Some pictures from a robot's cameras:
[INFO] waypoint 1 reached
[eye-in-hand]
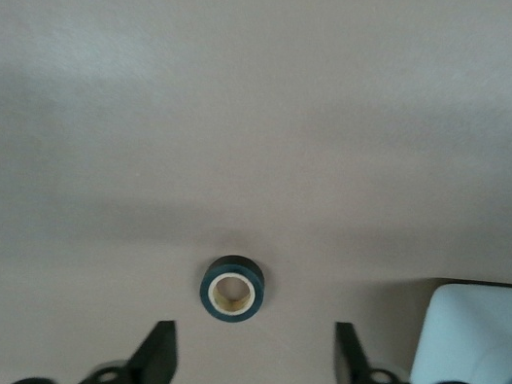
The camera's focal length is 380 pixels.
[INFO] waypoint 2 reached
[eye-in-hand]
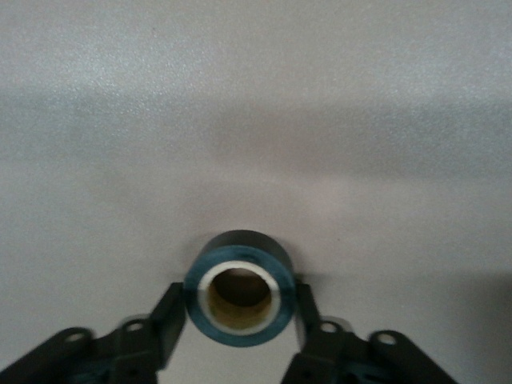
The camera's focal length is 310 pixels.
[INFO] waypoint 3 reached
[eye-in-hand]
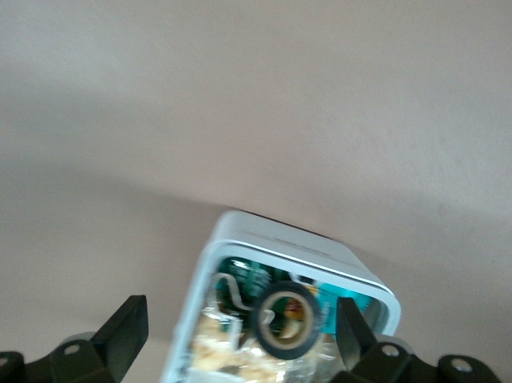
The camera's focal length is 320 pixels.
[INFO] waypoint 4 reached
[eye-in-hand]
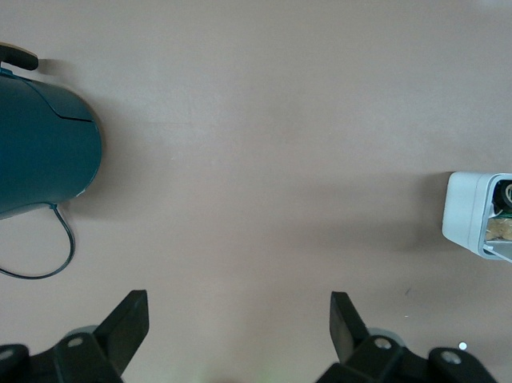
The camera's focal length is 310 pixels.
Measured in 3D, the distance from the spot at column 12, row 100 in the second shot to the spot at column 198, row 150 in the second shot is 8.8 cm.
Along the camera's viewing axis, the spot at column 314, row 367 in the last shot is 69.5 cm out.
